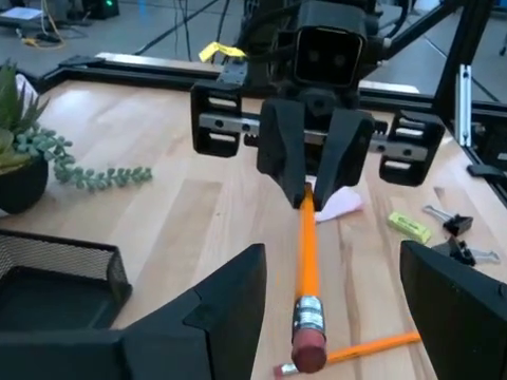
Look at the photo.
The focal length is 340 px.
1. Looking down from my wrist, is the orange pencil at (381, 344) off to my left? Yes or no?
No.
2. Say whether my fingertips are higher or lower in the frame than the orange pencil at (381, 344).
Higher.
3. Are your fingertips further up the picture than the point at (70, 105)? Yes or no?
No.
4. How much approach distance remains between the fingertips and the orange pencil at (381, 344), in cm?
11.8 cm.
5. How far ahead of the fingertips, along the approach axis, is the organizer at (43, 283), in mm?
143 mm.
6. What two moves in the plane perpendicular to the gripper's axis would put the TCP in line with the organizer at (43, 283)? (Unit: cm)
Left 22.4 cm; down 11.2 cm.
